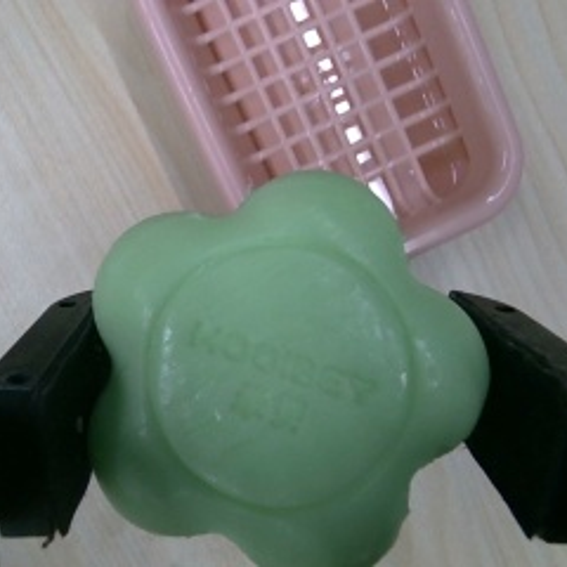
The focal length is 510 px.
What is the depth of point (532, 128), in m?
0.177
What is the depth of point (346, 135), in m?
0.159
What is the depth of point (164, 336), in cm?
7.2
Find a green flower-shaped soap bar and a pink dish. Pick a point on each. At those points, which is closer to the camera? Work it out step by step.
Green flower-shaped soap bar: pixel (289, 379), depth ~ 7.0 cm
Pink dish: pixel (457, 187), depth ~ 15.6 cm
Comparison: 7.0 < 15.6
Answer: green flower-shaped soap bar
